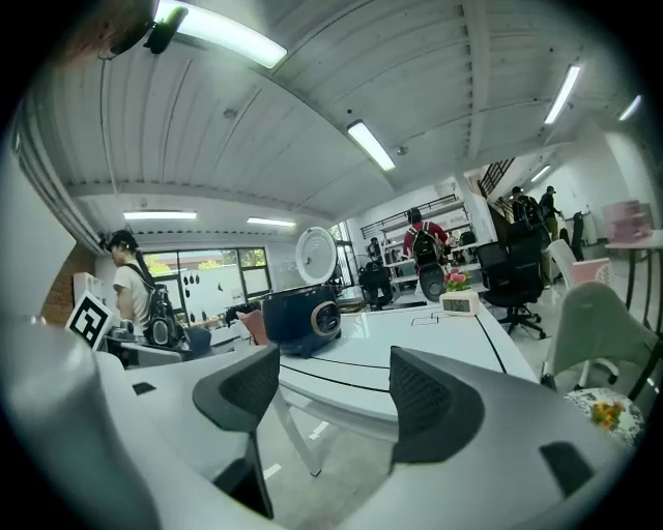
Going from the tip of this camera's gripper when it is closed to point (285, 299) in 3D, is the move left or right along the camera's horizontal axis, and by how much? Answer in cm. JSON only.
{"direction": "left", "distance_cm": 13.9}

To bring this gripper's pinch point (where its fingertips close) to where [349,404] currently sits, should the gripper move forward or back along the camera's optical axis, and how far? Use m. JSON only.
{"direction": "forward", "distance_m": 0.127}

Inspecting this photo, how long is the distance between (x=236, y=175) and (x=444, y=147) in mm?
3679

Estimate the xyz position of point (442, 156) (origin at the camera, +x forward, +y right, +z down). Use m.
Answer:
(2.364, 2.260, -2.314)

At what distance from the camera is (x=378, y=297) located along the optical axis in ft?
9.157

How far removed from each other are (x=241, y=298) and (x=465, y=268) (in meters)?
5.460

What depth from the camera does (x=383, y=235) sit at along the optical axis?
372.5 cm

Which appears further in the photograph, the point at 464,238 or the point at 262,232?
the point at 262,232

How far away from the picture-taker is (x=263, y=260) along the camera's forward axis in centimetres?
480.1

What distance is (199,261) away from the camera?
3424 mm

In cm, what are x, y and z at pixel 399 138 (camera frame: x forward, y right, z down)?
(189.8, 105.5, -206.8)

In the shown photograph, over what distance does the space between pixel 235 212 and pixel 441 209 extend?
421.2 cm

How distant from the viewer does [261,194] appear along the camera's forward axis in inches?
106.29

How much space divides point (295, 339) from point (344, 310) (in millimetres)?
3900

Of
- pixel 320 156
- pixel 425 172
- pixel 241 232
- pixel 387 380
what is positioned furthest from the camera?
pixel 241 232

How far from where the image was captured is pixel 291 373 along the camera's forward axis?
15.05 inches

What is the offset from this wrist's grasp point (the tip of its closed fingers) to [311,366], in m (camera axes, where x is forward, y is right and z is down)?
(0.294, -0.051, 0.222)

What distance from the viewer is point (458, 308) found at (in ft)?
1.440

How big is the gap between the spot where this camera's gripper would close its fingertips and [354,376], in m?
0.290

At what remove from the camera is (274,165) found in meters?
2.049

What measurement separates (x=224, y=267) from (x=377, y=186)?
4.542 metres

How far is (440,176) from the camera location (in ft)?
9.098

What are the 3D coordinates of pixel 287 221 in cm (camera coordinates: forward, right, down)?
(350.2, -104.3, -115.6)

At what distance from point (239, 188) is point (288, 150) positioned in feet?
3.797

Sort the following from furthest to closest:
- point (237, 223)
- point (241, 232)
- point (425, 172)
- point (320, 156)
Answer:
point (241, 232), point (237, 223), point (425, 172), point (320, 156)

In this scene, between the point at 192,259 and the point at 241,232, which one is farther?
the point at 241,232

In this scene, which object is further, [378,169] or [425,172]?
[425,172]
